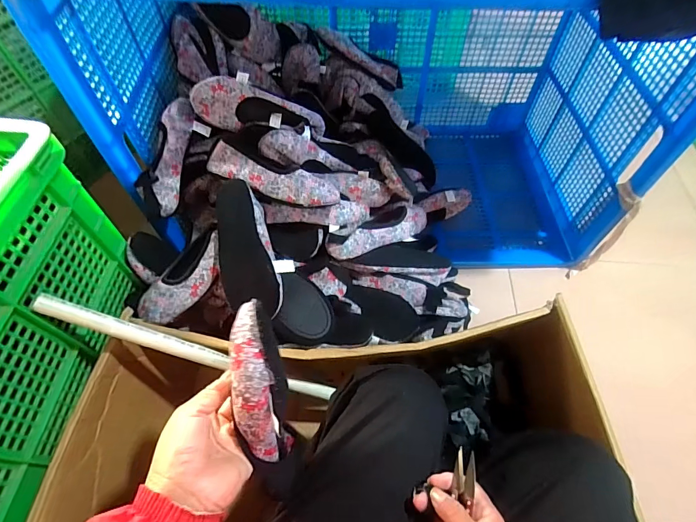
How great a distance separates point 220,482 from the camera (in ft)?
1.07

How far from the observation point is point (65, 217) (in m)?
0.58

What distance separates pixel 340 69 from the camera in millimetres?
1057

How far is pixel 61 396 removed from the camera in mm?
584

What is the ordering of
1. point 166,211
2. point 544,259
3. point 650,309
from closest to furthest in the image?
point 166,211, point 544,259, point 650,309

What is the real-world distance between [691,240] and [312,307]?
1.45 m

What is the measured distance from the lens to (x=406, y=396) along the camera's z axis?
1.519 feet

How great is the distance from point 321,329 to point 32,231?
427 mm

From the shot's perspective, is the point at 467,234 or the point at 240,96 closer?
the point at 240,96

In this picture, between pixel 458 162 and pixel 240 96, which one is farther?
pixel 458 162

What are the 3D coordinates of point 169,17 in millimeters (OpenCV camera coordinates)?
(-396, -544, 893)

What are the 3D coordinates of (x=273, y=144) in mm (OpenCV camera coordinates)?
(-142, -225, 765)

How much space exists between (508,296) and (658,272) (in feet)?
1.86

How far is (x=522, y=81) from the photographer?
1156 millimetres

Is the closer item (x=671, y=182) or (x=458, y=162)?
(x=458, y=162)

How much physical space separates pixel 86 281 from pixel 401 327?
53.6cm

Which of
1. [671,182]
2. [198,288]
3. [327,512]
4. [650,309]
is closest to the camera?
[327,512]

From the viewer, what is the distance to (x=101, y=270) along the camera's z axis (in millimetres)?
664

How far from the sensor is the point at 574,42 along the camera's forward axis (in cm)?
101.4

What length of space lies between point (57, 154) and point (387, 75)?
823 mm

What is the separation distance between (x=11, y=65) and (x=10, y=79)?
31 millimetres

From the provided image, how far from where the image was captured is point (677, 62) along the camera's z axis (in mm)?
699

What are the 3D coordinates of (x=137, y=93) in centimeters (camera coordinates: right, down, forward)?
(-39.6, -31.7, 75.7)
